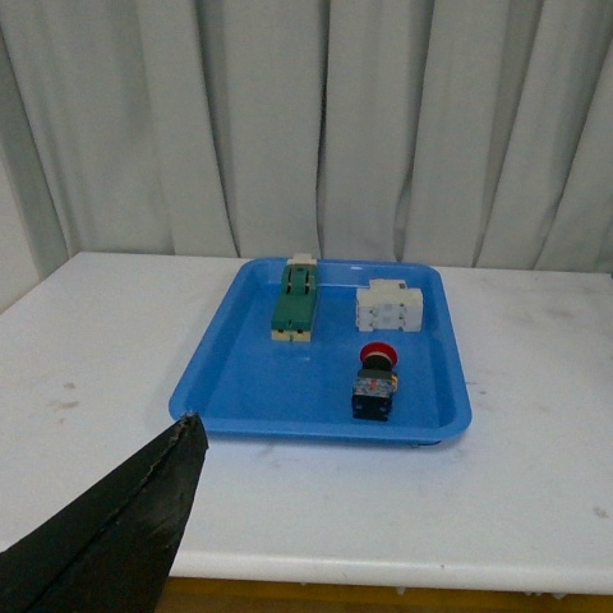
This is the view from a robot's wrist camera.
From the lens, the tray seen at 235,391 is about 50.3 cm away.
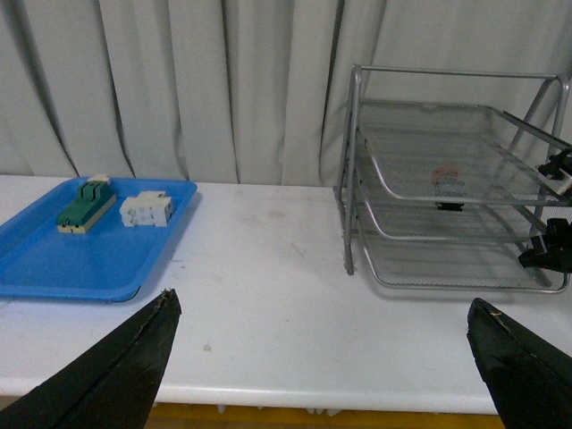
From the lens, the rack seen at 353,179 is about 52.4 cm away.
